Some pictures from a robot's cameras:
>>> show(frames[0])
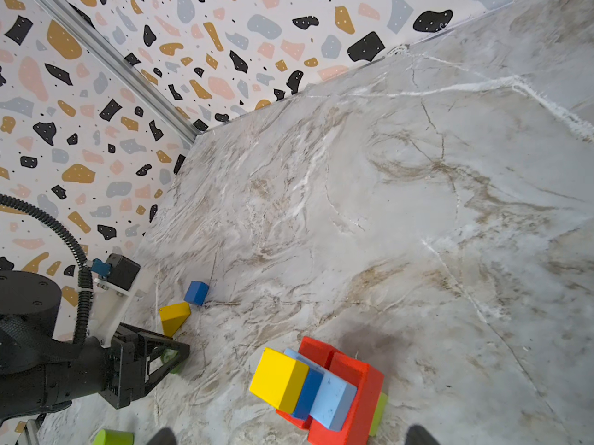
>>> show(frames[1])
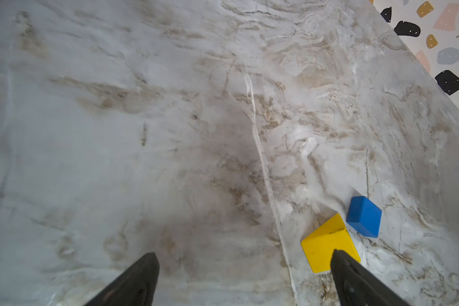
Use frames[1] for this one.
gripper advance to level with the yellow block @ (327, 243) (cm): 4.8
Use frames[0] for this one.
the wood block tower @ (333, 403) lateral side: right
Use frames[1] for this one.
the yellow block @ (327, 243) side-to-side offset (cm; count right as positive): +7.4
